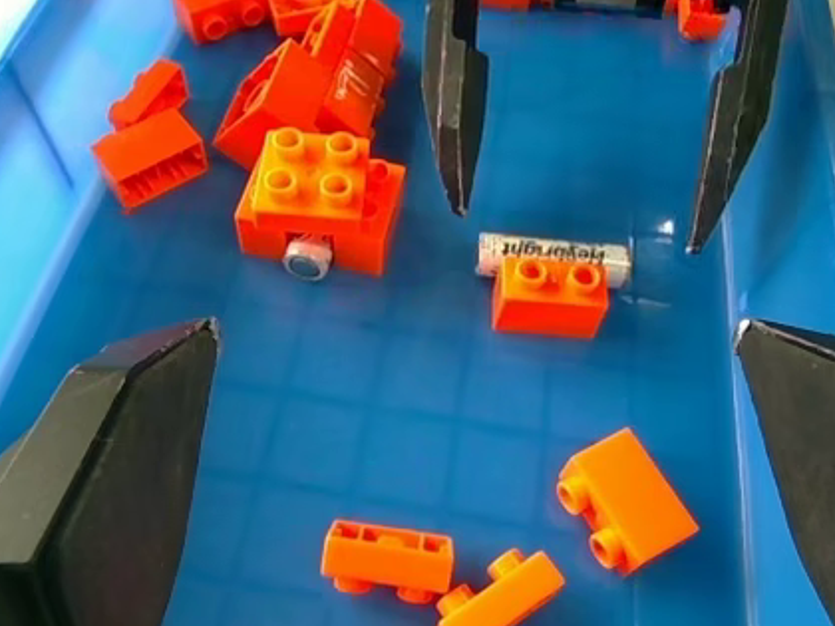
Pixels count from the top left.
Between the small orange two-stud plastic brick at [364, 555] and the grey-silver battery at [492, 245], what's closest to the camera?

small orange two-stud plastic brick

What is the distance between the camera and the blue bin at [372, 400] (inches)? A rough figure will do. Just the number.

8

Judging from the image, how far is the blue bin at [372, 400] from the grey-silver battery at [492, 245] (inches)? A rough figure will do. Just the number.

2

